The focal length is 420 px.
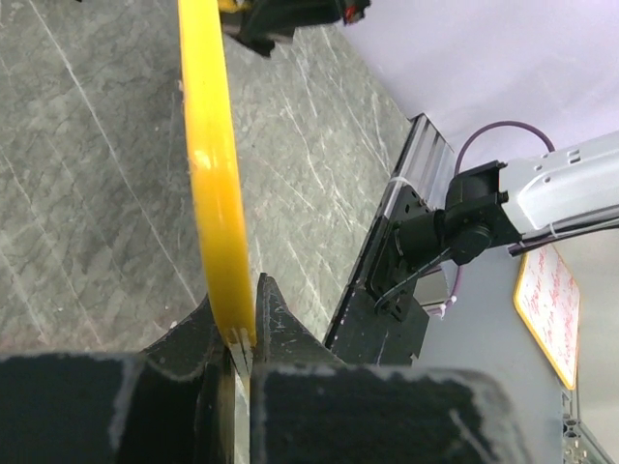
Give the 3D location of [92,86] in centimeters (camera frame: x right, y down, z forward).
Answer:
(-17.8, -11.9, 32.5)

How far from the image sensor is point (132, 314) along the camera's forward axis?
0.293 meters

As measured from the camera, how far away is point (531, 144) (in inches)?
28.04

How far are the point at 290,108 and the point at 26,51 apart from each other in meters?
0.275

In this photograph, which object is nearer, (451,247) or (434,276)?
(451,247)

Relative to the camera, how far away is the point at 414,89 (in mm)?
707

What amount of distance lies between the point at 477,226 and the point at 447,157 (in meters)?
0.328

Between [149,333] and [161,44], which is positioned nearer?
[149,333]

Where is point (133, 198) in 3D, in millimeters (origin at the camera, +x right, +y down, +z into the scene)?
(-140, -27, 321)

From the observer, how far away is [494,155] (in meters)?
0.746

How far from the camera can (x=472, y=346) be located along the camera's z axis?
605mm

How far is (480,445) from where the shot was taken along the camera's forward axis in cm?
3.1

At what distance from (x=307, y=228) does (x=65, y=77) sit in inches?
10.32

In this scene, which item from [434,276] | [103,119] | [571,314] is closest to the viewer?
[103,119]

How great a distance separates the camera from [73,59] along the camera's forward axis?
1.050ft

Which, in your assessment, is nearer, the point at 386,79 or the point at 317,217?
the point at 317,217

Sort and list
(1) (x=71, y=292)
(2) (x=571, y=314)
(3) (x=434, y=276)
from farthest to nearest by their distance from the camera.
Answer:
(2) (x=571, y=314) > (3) (x=434, y=276) > (1) (x=71, y=292)

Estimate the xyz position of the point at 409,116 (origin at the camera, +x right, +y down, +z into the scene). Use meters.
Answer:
(0.169, -0.198, 0.734)

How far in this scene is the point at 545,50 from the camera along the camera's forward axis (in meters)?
0.612

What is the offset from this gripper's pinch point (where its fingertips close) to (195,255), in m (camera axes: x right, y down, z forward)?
(-0.076, 0.002, 0.196)

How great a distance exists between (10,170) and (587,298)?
1112mm

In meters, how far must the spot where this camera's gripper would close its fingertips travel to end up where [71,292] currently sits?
0.187

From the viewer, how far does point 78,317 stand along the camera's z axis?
26.7 cm

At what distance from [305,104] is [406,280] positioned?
0.243 meters

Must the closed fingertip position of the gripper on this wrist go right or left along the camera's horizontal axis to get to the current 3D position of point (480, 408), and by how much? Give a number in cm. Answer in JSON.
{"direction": "right", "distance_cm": 3.3}

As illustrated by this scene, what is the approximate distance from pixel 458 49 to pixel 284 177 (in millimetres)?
383

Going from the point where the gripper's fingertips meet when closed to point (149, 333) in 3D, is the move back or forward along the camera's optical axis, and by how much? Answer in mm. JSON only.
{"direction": "forward", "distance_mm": 150}
